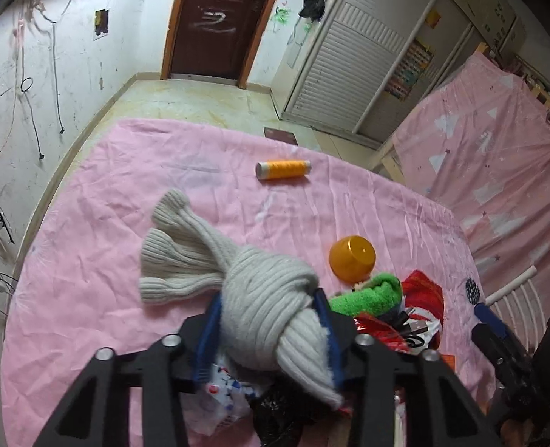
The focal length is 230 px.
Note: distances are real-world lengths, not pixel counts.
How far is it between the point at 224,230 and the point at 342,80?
1.997 m

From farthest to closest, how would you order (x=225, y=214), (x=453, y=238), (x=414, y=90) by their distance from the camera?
1. (x=414, y=90)
2. (x=453, y=238)
3. (x=225, y=214)

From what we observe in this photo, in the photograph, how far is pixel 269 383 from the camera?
9.5 cm

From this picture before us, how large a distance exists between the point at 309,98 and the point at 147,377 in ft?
6.835

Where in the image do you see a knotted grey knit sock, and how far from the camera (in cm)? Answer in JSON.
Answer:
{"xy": [266, 303], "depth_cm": 9.5}

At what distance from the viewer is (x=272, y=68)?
6.601 feet

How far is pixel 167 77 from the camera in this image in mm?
1837

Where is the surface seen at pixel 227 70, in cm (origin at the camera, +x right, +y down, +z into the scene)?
(-47.4, -161.3, 200.6)

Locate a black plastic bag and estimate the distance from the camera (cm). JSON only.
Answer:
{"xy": [281, 416], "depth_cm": 8.5}

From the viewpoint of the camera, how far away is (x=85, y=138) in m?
1.090

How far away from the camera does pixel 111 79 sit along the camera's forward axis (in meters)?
1.217

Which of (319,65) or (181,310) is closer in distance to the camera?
(181,310)

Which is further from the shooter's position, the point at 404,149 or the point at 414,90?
the point at 414,90

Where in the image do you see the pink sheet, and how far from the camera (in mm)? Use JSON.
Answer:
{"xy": [115, 246], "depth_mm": 132}

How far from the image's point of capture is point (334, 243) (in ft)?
0.626

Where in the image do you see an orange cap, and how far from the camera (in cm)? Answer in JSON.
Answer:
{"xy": [352, 257], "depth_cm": 17.4}

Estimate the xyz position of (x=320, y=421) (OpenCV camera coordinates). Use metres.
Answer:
(0.030, 0.124, 0.104)

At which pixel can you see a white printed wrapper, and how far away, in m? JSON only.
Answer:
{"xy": [224, 398], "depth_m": 0.075}

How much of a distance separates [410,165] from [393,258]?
1496mm

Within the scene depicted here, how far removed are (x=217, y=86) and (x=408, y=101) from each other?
76.12 inches

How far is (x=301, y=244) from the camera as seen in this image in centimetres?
19.0

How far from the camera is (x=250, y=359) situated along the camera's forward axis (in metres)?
0.091

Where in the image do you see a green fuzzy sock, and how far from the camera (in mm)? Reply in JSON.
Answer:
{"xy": [371, 295], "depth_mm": 130}
